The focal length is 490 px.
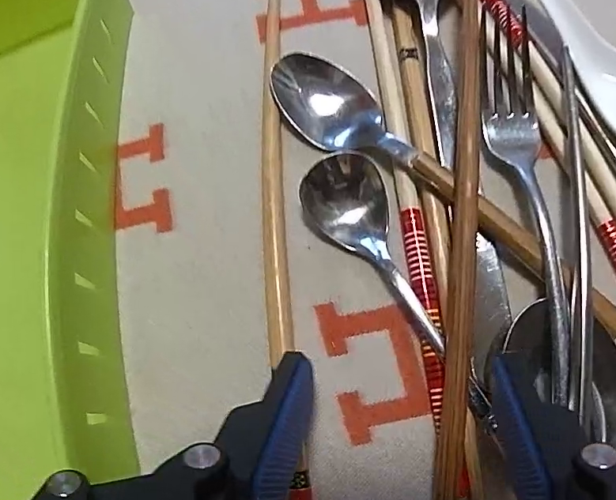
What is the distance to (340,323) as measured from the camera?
148 mm

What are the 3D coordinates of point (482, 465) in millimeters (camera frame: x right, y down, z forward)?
(49, 65, 128)

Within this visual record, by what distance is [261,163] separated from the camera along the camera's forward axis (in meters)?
0.168

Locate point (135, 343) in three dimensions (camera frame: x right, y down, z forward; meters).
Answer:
(-0.059, 0.032, 0.156)

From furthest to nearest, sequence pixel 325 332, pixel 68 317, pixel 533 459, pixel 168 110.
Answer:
pixel 168 110
pixel 325 332
pixel 68 317
pixel 533 459

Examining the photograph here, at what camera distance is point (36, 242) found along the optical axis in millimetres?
172

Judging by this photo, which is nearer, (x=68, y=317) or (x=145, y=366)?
(x=68, y=317)

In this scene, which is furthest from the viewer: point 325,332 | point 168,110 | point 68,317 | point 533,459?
point 168,110

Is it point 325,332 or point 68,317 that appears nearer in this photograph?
point 68,317

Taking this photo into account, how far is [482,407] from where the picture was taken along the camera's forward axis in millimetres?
131

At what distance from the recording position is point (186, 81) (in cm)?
18.3

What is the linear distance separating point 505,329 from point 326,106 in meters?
0.096

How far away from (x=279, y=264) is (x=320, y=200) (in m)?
0.024

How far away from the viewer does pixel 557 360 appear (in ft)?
0.414

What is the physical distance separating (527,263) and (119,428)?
5.43 inches

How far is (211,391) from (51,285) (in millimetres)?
60

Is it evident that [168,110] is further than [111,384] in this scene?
Yes

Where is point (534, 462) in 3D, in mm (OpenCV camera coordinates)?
(38, 38, 73)

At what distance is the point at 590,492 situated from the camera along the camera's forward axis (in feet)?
0.210

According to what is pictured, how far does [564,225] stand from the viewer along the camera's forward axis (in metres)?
0.145

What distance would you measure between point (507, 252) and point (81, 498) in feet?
0.443

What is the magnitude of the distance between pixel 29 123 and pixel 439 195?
0.587 feet

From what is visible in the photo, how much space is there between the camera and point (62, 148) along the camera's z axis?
0.131m
